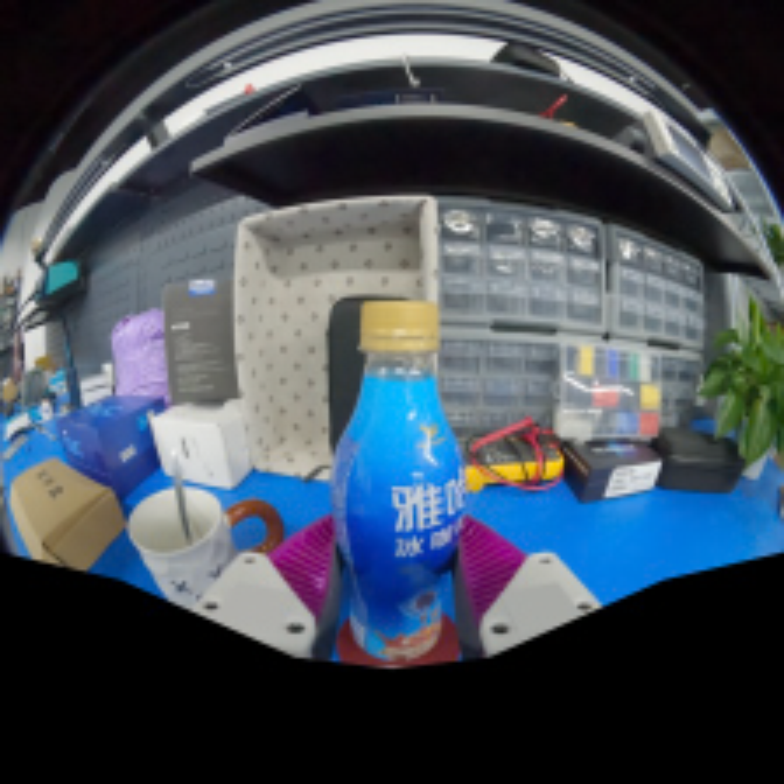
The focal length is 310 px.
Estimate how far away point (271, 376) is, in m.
0.433
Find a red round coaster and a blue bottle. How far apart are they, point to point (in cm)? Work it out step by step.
Red round coaster: pixel (446, 638), depth: about 16.1 cm
Blue bottle: pixel (397, 474), depth: about 9.3 cm
Difference across the image: about 15.6 cm
Depth difference = 16.1 - 9.3 = 6.8 cm
Total distance = sqrt(difference across the image^2 + depth difference^2) = sqrt(15.6^2 + 6.8^2) = 17.0 cm
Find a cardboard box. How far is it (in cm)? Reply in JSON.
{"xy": [211, 442], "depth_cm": 33.7}
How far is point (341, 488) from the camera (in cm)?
10.2
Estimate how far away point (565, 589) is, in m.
0.067
